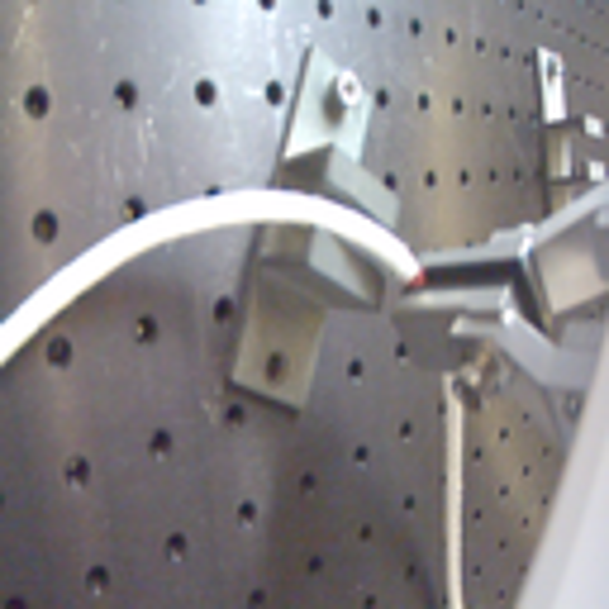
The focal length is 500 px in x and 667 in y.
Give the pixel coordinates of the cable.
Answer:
(187,221)

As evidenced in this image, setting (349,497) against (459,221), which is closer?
(349,497)

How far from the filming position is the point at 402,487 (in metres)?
0.195

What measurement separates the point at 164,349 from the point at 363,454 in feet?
0.282

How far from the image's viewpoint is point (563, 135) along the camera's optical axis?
266mm

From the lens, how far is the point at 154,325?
13.5cm

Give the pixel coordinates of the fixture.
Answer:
[306, 225]

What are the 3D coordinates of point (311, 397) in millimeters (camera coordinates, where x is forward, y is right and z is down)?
(166, 1, 22)

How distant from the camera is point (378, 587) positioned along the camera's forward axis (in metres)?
0.189

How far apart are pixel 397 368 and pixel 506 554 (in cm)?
13.0

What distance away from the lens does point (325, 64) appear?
161mm

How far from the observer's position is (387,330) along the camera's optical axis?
18.7cm

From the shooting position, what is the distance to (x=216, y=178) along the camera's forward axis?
14.3 centimetres

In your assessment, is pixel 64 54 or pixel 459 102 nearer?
pixel 64 54

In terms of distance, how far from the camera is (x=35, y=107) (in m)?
0.123

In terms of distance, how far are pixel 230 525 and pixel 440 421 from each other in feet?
0.332

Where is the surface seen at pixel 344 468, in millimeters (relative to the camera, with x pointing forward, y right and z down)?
(176, 13, 43)

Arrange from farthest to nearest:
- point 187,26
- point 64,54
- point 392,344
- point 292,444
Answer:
point 392,344 > point 292,444 > point 187,26 > point 64,54

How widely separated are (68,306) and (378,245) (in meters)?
0.080
